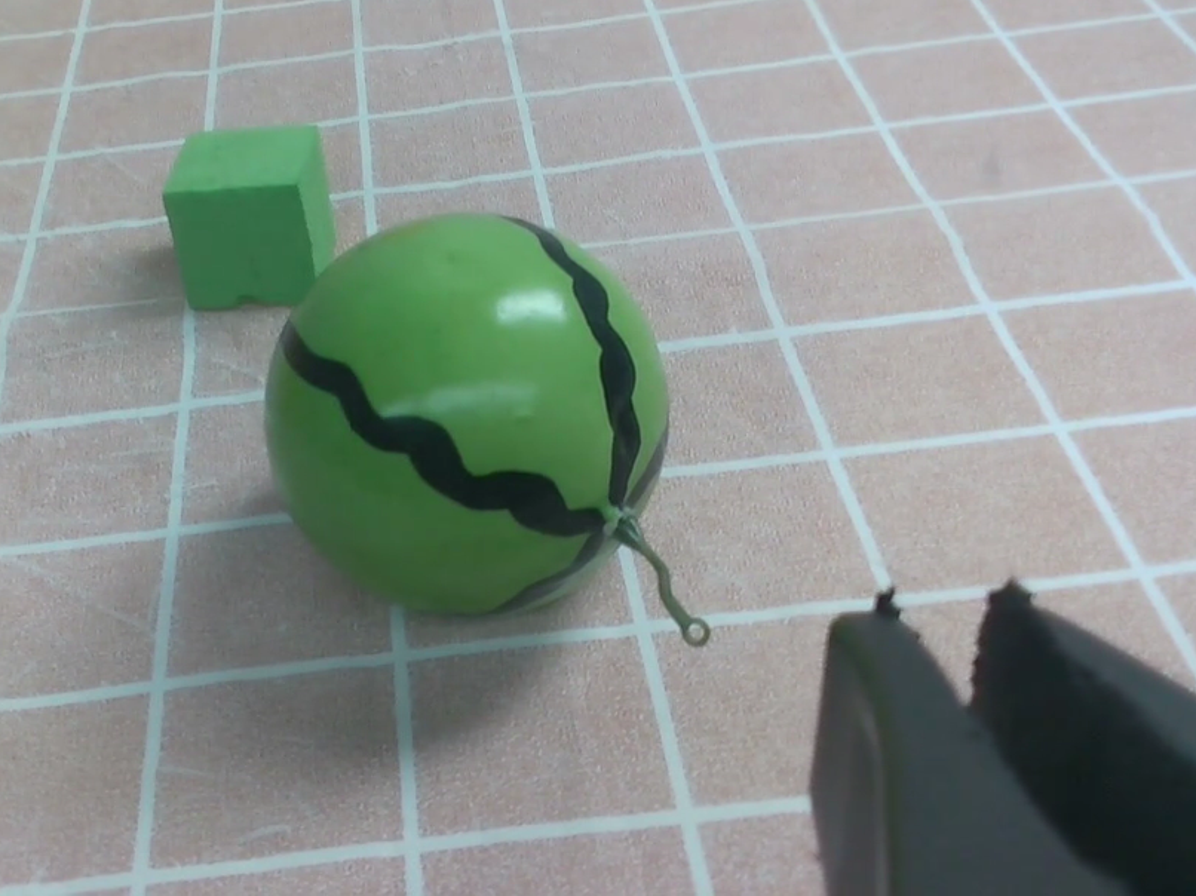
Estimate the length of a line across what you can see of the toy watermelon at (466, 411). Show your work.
True size ≈ 7.3 cm
Endpoints: (433, 216), (500, 611)
Size in pixels = √((500 - 433)² + (611 - 216)²) = 401 px
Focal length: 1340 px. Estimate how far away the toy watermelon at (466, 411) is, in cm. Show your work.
Depth = focal length · true size / size in pixels = 1340 · 7.3 / 401 = 24.4 cm
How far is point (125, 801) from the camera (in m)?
0.249
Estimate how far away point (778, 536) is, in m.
0.278
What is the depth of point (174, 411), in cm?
32.4
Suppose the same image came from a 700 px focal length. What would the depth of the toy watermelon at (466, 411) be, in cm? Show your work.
Depth = focal length · true size / size in pixels = 700 · 7.3 / 401 = 12.7 cm
